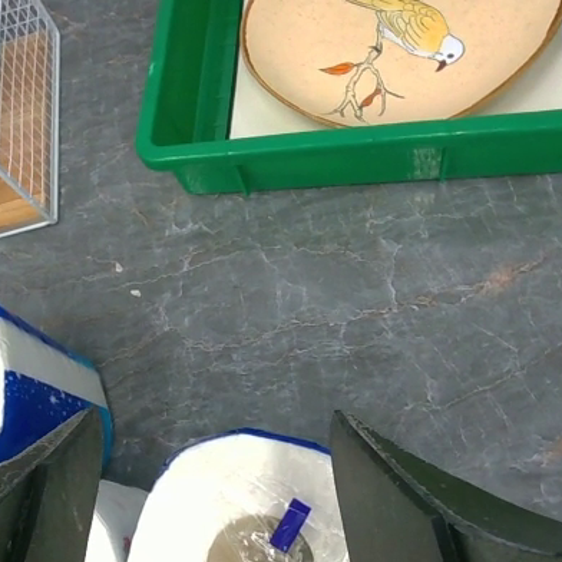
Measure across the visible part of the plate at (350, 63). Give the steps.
Real span: about 17.3 cm
Edge pixels: (247, 63), (529, 63)
Span in pixels = 529 - 247 = 282 px
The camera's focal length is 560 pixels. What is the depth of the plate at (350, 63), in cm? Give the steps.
Depth = focal length * real span / span in pixels = 560 * 17.3 / 282 = 34.4 cm
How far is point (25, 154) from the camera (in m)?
0.44
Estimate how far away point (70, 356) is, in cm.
34.1
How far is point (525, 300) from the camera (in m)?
0.32
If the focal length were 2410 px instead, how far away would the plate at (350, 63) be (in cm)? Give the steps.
Depth = focal length * real span / span in pixels = 2410 * 17.3 / 282 = 147.8 cm
